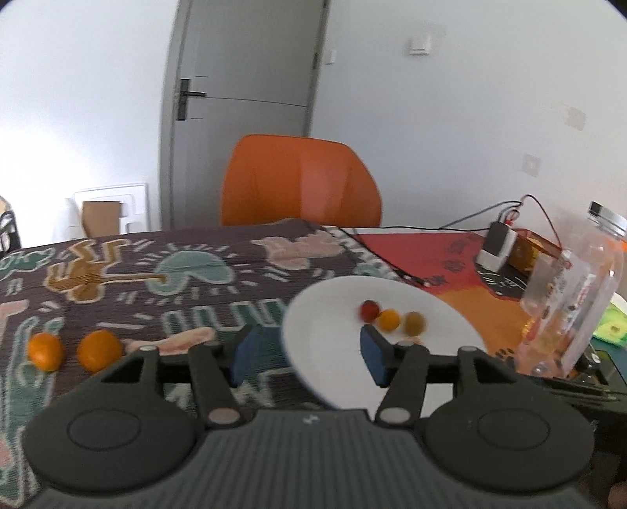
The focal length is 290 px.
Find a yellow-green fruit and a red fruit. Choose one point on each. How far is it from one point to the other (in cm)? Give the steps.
Yellow-green fruit: pixel (414, 321), depth ≈ 29.9 cm
Red fruit: pixel (370, 310), depth ≈ 31.2 cm
Gap in the image plane ≈ 4.9 cm
Depth gap = 31.2 − 29.9 = 1.3 cm
Total distance = √(gap in the image plane² + depth gap²) = √(4.9² + 1.3²) = 5.1 cm
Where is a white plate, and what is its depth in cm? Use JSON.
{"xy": [325, 352], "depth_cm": 25.9}
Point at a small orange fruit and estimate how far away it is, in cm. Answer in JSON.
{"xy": [389, 319], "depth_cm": 29.6}
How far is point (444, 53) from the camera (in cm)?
74.9
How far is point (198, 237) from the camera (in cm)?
45.3
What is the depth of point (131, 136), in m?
1.232
